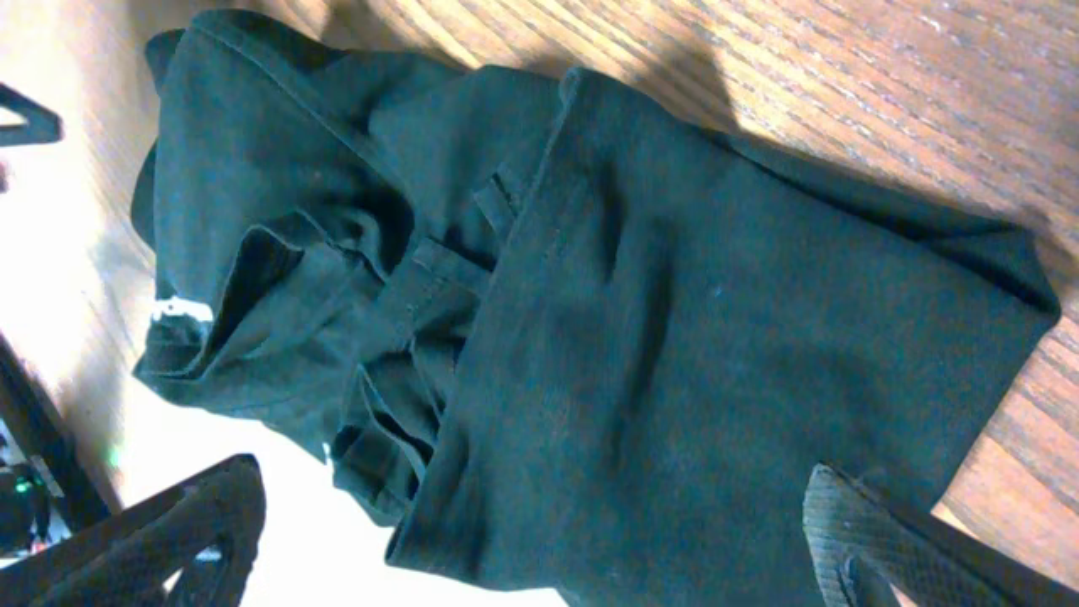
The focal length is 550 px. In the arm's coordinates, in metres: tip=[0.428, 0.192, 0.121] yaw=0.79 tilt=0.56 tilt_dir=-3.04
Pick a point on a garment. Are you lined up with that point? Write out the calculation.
Garment: at (560, 306)
Where the gripper would land: (681, 368)
Gap right in the image ≈ -0.042 m
Gap up in the image ≈ 0.024 m
Image right, in the arm's axes = (cos(yaw), sin(yaw)) = (cos(0.79), sin(0.79)) = (0.704, 0.710)
Image up, in the arm's axes = (-sin(yaw), cos(yaw)) = (-0.710, 0.704)
Move = gap right · image right + gap up · image up = -0.042 · (0.704, 0.710) + 0.024 · (-0.710, 0.704) = (-0.047, -0.013) m
Goal = tip + move = (0.428, 0.192) + (-0.047, -0.013) = (0.381, 0.179) m
Length of the move = √((-0.047)² + (-0.013)²) = 0.049 m
Lined up (within 0.02 m)? 0.049 ≥ 0.02, so no
